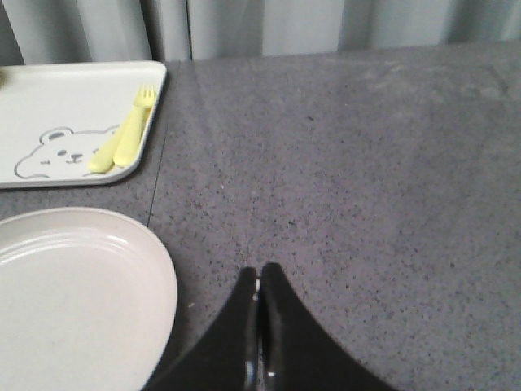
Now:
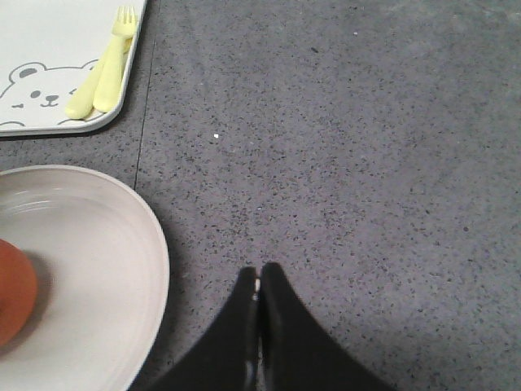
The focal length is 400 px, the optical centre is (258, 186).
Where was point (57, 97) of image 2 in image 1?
[81, 155]
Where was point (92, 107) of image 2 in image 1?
[112, 163]
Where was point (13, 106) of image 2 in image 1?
[41, 162]
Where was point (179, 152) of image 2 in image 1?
[188, 200]
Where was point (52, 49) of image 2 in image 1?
[80, 117]
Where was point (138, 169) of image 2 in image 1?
[151, 214]
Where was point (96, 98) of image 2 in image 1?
[116, 155]
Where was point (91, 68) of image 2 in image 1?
[113, 132]
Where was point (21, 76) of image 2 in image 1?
[50, 138]
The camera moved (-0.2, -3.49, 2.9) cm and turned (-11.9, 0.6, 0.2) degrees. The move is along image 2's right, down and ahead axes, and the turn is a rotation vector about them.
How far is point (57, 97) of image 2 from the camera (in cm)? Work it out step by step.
In image 1: (81, 155)
Lens distortion: small
With the camera's turn undone = (81, 155) rotated by (11.9, -0.6, -0.2) degrees = (69, 69)
Parallax in y = 69 - 97 = -28 px
Pixels from centre = 69 - 186 = -117 px
Depth = (focal length × move down - pixels from centre × move ahead) / parallax = (400 × (-3.49) - (-117) × 2.9) / (-28) = (-1396 - (-339.3)) / (-28) = -1056.7 / (-28) = 37.7 cm
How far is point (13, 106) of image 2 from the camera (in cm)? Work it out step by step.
In image 1: (41, 162)
Lens distortion: small
With the camera's turn undone = (41, 162) rotated by (11.9, -0.6, -0.2) degrees = (28, 77)
Parallax in y = 77 - 106 = -29 px
Pixels from centre = 77 - 186 = -109 px
Depth = (focal length × move down - pixels from centre × move ahead) / parallax = (400 × (-3.49) - (-109) × 2.9) / (-29) = (-1396 - (-316.1)) / (-29) = -1079.9 / (-29) = 37.2 cm
